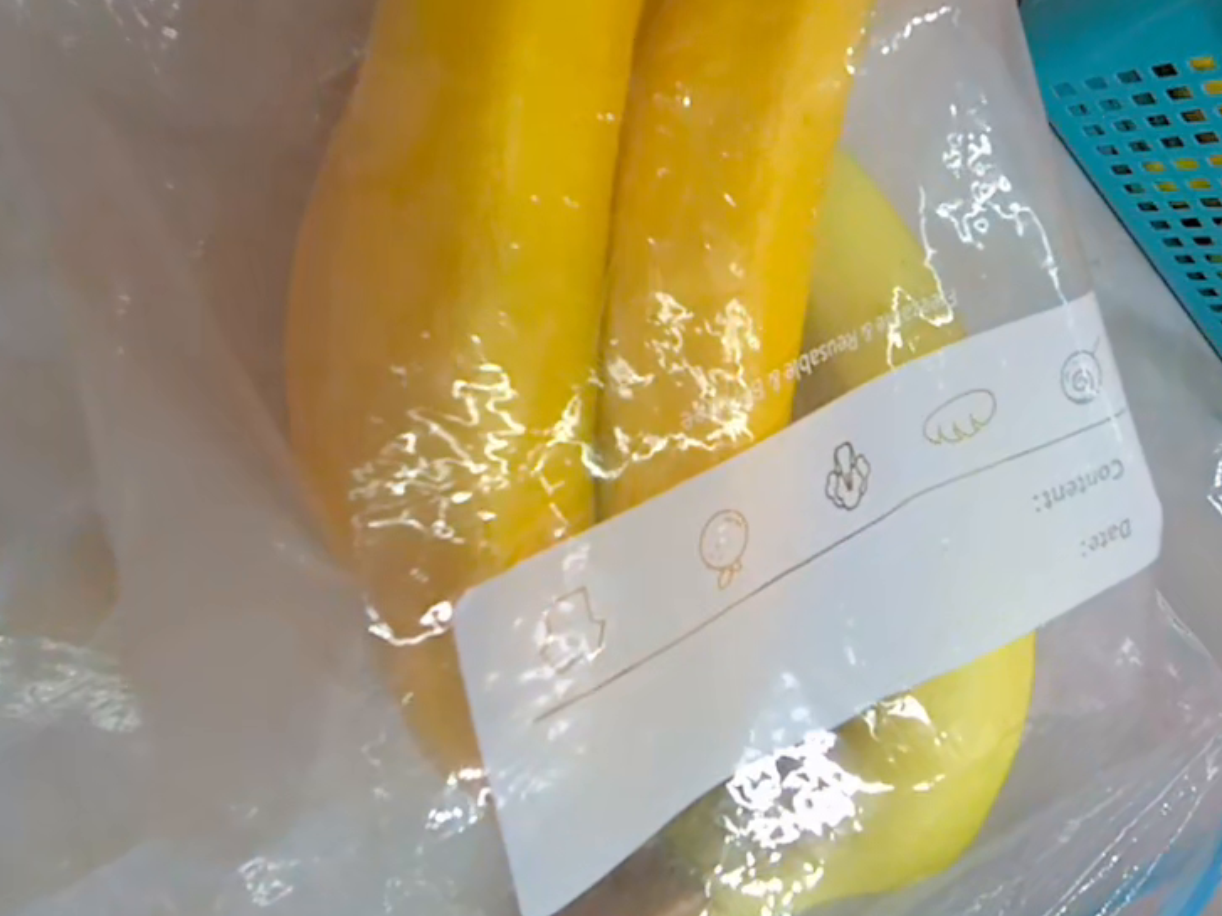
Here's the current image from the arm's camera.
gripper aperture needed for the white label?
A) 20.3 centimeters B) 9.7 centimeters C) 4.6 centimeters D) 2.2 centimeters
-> C) 4.6 centimeters
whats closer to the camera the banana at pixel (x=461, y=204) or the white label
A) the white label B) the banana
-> B) the banana
